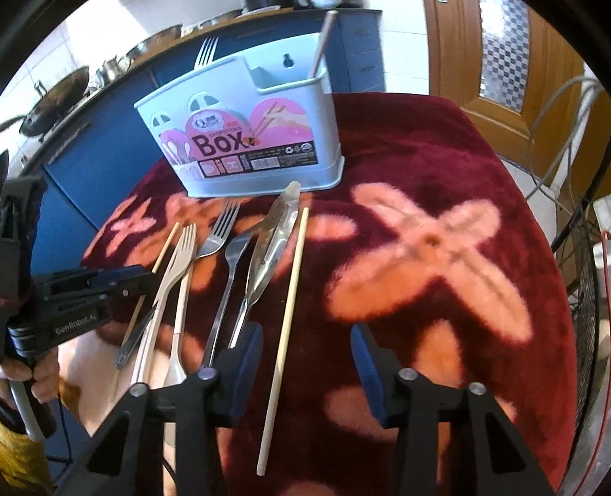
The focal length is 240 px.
<question>Compute the depth of the spot at pixel 313,382 in camera coordinates.
1: 67 millimeters
2: 119 millimeters</question>
<answer>2</answer>
<question>In this image, is the spot at pixel 399,107 over 180 millimeters away from the camera?
1: Yes
2: No</question>
<answer>1</answer>
<question>For this photo, is the spot at pixel 217,413 or the spot at pixel 196,333 closer to the camera?
1: the spot at pixel 217,413
2: the spot at pixel 196,333</question>
<answer>1</answer>
<question>How far away does the spot at pixel 474,95 sit from the point where this was shot?
1: 449 millimeters
2: 900 millimeters
3: 636 millimeters</question>
<answer>2</answer>
<question>Work out how far the spot at pixel 399,107 is from the spot at pixel 416,155.
1: 304 millimeters
2: 157 millimeters</question>
<answer>2</answer>
